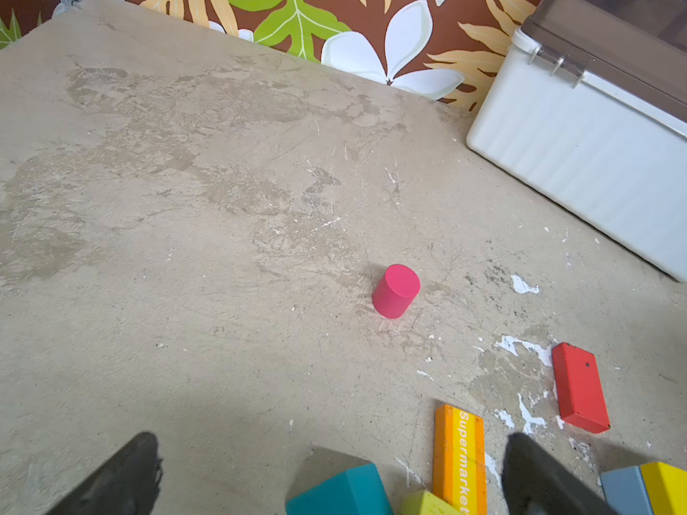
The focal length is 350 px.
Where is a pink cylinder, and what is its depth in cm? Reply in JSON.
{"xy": [397, 289], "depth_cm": 26.6}
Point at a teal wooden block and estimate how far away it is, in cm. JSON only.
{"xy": [338, 512], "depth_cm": 18.0}
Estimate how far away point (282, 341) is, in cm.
25.1
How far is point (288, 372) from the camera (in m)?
0.238
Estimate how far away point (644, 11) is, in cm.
32.8
